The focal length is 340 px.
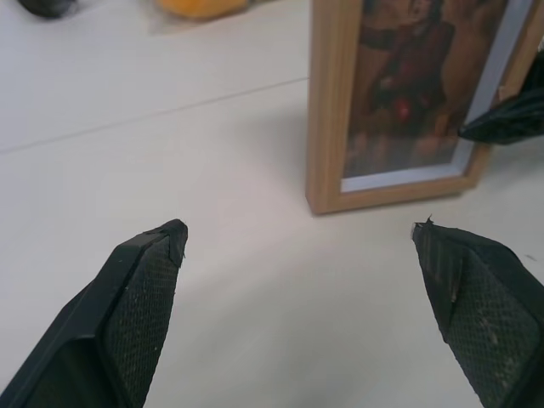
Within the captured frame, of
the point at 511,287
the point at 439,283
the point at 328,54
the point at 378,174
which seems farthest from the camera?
the point at 378,174

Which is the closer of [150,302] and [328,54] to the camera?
[150,302]

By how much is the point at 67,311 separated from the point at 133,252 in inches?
0.68

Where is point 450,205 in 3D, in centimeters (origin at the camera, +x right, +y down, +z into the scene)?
(11.9, 0.0, 22.3)

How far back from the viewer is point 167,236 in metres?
0.090

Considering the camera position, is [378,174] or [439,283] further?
[378,174]

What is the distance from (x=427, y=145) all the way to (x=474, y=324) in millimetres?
150

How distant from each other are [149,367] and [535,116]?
20.6 cm

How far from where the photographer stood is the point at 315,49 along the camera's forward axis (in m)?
0.155

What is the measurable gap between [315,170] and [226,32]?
0.230 meters

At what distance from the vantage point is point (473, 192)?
230 millimetres

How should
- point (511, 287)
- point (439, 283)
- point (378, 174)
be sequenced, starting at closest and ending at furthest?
point (511, 287)
point (439, 283)
point (378, 174)

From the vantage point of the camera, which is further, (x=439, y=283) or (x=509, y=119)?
(x=509, y=119)

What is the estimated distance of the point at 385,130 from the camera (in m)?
0.188

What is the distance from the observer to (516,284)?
0.063 metres

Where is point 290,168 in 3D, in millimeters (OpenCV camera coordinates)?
(12, -25, 232)

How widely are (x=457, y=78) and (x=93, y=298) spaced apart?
0.190m

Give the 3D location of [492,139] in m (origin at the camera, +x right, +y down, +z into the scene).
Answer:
(0.125, -0.037, 0.188)

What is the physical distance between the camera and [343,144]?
181 millimetres

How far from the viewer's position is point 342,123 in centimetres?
17.3

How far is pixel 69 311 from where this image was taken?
0.062 meters

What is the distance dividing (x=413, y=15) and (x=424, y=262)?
118 mm

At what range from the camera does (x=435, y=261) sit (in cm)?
8.7
